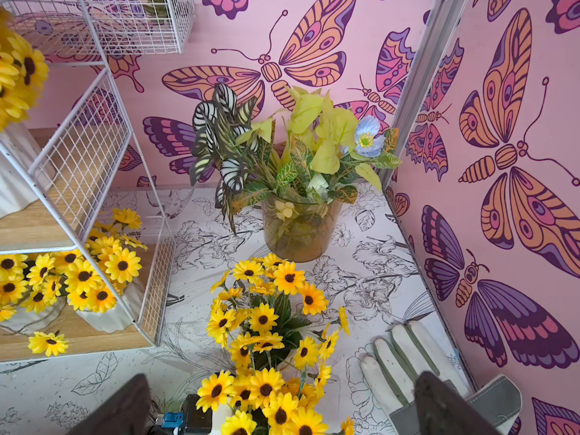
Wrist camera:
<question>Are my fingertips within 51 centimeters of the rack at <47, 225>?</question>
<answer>yes</answer>
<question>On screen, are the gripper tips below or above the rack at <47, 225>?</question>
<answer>below</answer>
